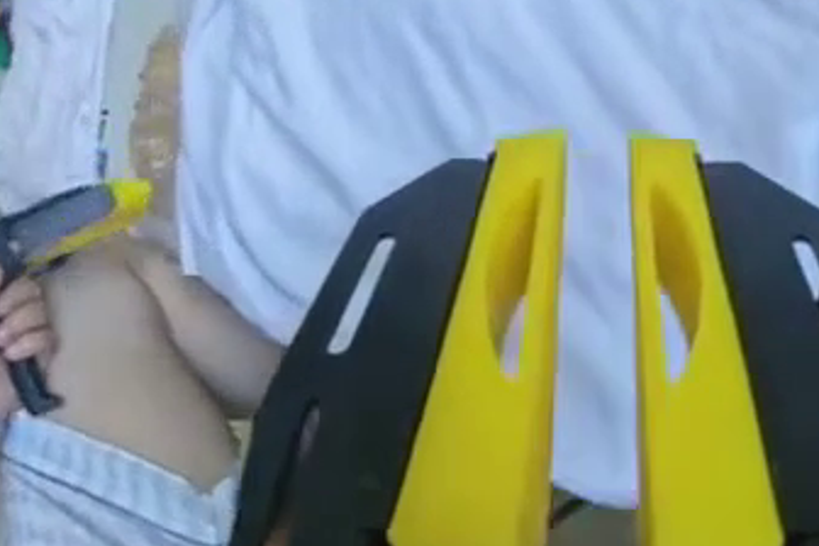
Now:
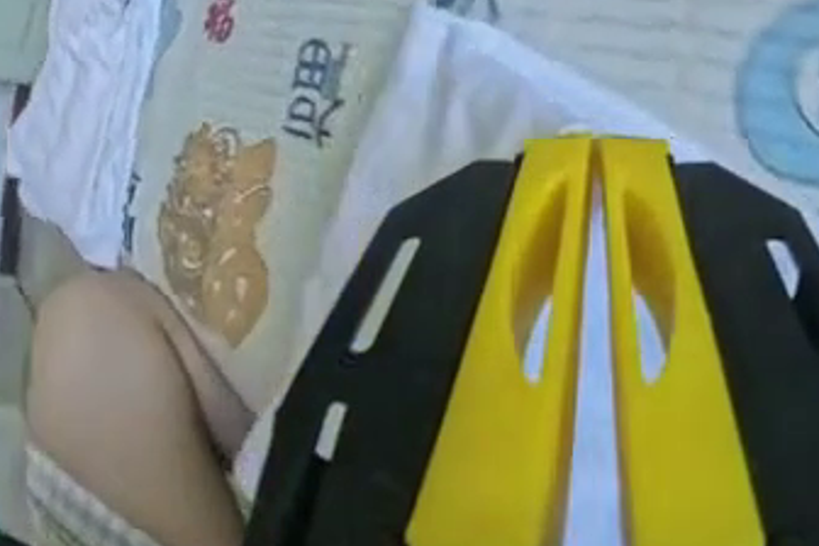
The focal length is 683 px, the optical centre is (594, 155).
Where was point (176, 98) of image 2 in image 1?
[137, 21]
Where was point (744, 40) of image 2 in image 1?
out of view
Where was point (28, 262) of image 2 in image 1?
hidden
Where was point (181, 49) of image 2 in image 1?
out of view
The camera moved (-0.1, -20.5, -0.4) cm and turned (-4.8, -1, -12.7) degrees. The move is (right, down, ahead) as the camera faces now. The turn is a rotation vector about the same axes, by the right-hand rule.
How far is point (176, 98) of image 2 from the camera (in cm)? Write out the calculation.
In image 1: (137, 21)
Lens distortion: too large to triangulate
Depth: about 54.0 cm
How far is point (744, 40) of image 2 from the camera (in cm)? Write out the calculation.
In image 1: out of view, so can't triangulate
Depth: about 27.7 cm
